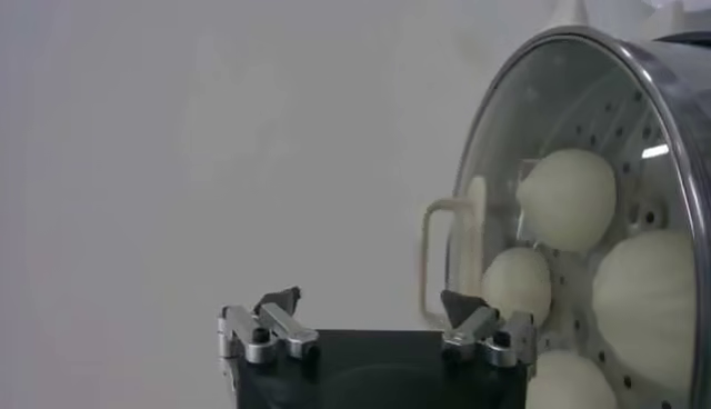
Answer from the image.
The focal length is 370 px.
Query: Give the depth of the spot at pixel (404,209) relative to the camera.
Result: Around 0.585m.
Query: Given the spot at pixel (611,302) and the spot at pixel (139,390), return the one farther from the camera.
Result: Looks like the spot at pixel (139,390).
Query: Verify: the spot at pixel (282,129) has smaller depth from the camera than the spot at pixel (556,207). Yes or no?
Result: no
